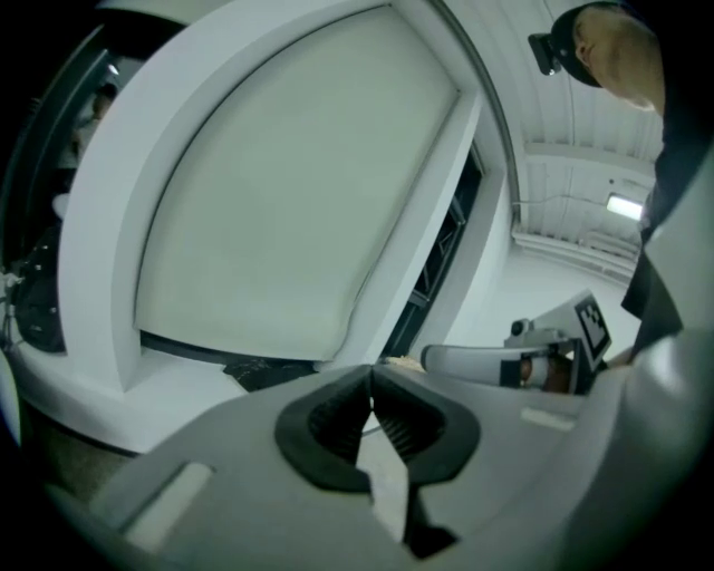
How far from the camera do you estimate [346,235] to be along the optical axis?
56.8 cm

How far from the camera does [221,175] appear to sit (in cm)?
29.8

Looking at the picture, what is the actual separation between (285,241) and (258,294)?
0.176 m

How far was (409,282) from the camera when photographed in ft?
2.088

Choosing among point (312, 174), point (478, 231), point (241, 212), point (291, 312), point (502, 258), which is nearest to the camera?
point (241, 212)

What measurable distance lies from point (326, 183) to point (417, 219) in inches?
14.91

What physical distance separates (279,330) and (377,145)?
2.451 ft

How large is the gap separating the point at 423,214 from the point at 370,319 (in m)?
0.467

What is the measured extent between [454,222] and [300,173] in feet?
4.186

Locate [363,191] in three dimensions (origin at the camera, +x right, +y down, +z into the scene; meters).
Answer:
(0.001, -0.330, 0.550)

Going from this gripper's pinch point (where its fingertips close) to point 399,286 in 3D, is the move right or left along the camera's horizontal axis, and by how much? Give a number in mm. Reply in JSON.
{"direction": "right", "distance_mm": 128}

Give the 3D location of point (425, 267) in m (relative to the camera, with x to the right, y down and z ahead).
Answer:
(0.533, -0.147, 1.377)

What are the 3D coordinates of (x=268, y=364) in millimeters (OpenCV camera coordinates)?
(-369, 312, 570)

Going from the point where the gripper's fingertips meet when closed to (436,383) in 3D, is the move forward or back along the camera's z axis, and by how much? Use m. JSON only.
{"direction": "back", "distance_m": 0.034}

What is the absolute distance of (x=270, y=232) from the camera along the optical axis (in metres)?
0.421

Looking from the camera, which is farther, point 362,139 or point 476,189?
point 476,189

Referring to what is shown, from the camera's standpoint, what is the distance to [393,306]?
0.620 metres

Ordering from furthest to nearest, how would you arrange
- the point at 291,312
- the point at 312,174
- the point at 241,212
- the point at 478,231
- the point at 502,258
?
the point at 502,258 > the point at 478,231 > the point at 291,312 > the point at 312,174 > the point at 241,212

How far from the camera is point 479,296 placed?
139.5cm

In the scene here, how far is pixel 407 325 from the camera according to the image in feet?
4.436

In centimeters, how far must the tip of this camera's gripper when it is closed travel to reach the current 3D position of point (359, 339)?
56.5

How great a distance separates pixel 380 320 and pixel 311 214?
434 mm

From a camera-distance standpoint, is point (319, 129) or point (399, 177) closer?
point (319, 129)

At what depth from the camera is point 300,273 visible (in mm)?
510

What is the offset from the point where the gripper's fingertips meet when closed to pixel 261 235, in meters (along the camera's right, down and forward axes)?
(-0.284, -0.186, 0.299)

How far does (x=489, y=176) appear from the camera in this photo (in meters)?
1.207
